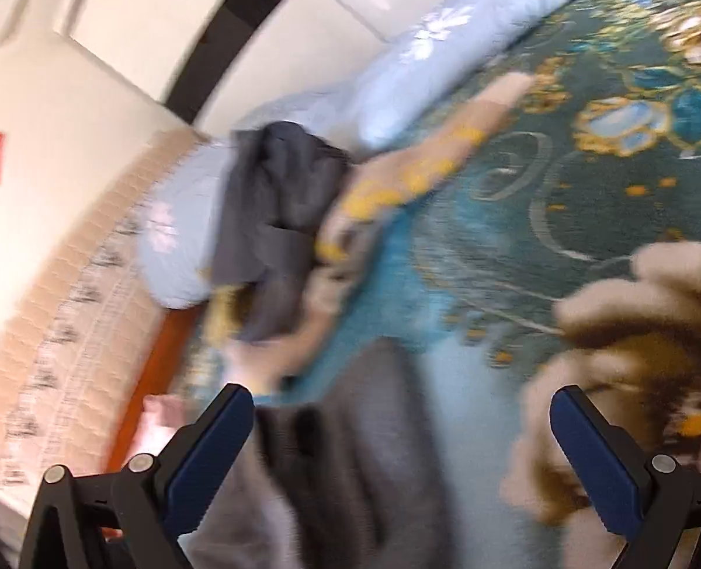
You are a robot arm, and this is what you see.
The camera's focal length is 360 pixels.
pixel column 456, row 521 distance from viewpoint (inches)	5.4
camera range to pixel column 153, row 77 (inches)	62.2
farther target (pixel column 398, row 196, pixel column 287, row 177)	pixel column 287, row 177
pixel column 146, row 431 depth (inches)	25.5
pixel column 290, row 53 range from camera (inches)	58.0
